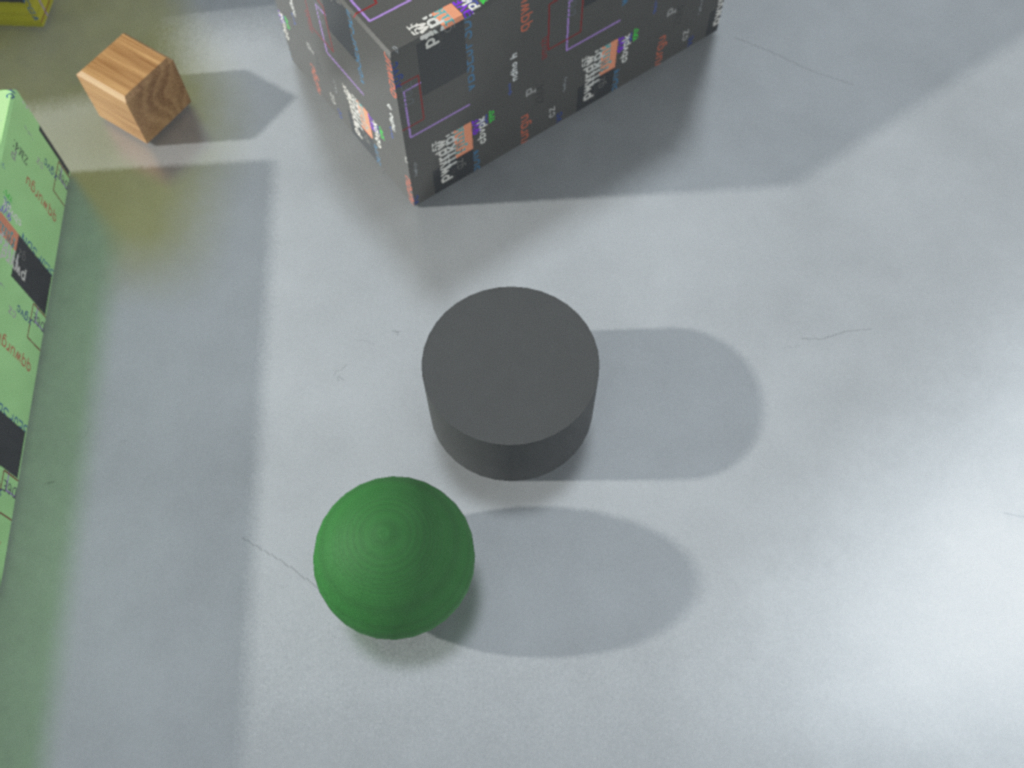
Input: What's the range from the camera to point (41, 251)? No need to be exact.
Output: Close to 0.29 m.
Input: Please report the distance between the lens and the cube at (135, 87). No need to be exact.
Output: Around 0.31 m.
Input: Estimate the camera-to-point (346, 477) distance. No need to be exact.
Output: Approximately 0.27 m.
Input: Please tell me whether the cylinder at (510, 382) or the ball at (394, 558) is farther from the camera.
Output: Looks like the cylinder.
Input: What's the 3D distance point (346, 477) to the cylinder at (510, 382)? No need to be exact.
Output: About 0.06 m apart.
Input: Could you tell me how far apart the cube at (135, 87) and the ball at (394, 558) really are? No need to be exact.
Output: That's roughly 0.18 m.
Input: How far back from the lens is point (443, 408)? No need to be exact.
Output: About 0.25 m.
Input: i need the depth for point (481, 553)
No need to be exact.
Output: Its depth is about 0.26 m.
